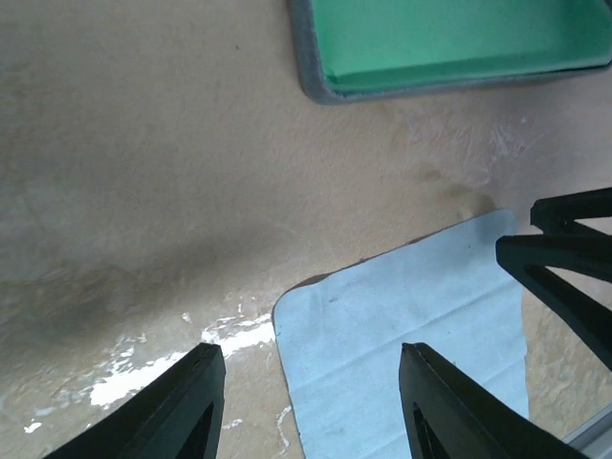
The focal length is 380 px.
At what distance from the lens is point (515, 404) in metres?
0.21

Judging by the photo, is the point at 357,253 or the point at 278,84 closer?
the point at 278,84

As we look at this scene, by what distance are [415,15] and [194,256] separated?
0.411ft

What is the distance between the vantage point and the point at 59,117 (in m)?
0.10

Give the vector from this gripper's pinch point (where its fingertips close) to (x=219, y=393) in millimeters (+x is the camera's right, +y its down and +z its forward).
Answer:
(-25, 10, 5)

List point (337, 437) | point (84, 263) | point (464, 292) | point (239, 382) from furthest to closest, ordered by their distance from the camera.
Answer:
point (464, 292)
point (337, 437)
point (239, 382)
point (84, 263)

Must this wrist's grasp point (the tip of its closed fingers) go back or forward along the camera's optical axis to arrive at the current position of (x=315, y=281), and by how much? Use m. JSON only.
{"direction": "forward", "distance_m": 0.049}

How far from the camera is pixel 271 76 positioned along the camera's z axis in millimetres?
127

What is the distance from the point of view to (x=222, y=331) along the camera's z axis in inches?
5.19

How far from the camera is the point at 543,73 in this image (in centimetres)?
16.4

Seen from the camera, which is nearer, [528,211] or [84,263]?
[84,263]

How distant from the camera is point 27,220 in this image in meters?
0.10

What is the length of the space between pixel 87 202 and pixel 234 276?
0.05 metres

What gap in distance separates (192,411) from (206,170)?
2.88 inches

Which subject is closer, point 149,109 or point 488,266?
point 149,109

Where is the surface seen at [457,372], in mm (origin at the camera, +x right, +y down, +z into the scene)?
(30, 28, 74)

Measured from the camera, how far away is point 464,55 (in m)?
0.16

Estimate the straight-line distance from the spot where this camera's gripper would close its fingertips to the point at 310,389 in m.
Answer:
0.06

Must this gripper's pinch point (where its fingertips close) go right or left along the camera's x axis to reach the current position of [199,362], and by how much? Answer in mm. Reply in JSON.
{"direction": "left", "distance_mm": 26}

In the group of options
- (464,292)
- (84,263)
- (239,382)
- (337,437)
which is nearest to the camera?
(84,263)

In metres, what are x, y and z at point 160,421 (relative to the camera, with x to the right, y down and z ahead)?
(-0.025, 0.032, 0.063)

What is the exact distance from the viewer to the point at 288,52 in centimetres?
12.8

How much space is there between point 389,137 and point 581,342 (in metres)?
0.20

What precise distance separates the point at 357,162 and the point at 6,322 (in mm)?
124

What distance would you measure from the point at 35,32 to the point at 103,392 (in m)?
0.11

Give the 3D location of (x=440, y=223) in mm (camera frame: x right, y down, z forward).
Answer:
(60, -3, 169)

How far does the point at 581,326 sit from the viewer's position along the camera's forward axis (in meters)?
0.14
